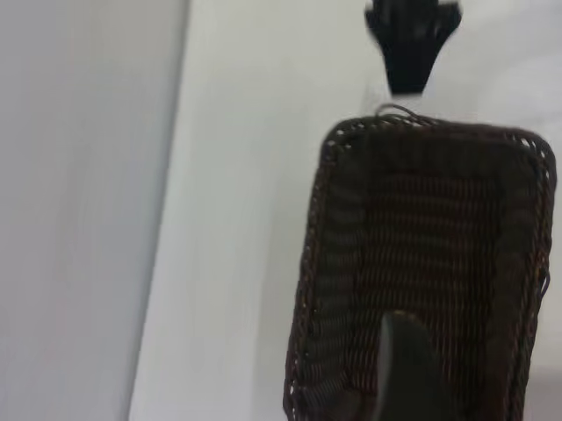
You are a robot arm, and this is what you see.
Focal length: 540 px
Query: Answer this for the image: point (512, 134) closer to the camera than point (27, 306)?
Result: yes
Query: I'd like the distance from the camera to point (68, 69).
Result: 61.2 cm
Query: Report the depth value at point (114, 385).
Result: 69.6 cm
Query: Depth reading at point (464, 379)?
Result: 52.3 cm
